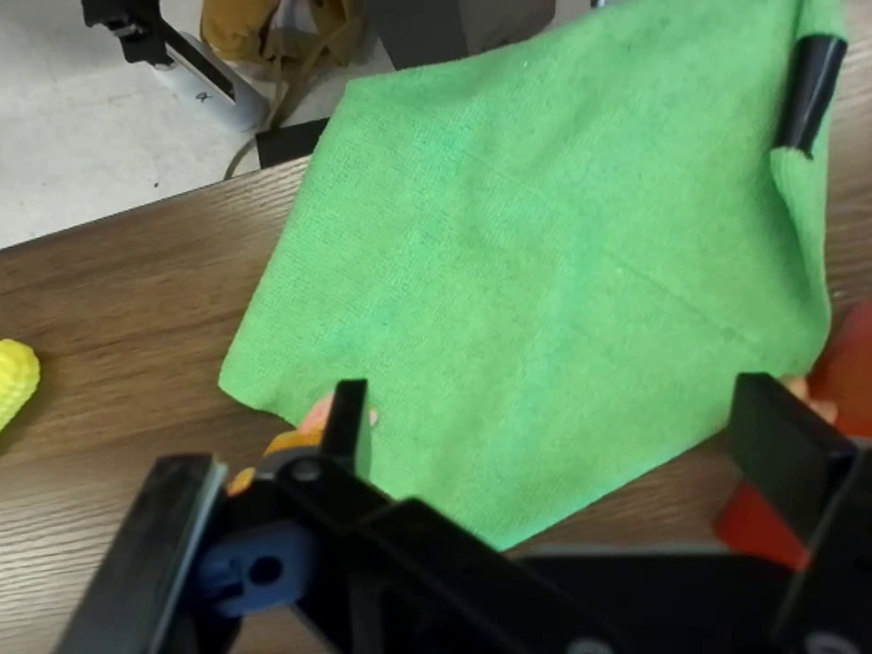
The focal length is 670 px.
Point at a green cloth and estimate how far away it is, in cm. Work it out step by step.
Pixel: (549, 254)
Edges: (263, 275), (825, 275)
Apparent span = 825 - 263 = 562 px
Real span ~ 23.9 cm
Distance from the camera = focal length * real span / apparent span = 670 * 23.9 / 562 = 28.5 cm
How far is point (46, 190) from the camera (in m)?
1.109
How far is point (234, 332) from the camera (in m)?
0.322
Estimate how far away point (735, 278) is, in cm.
28.4
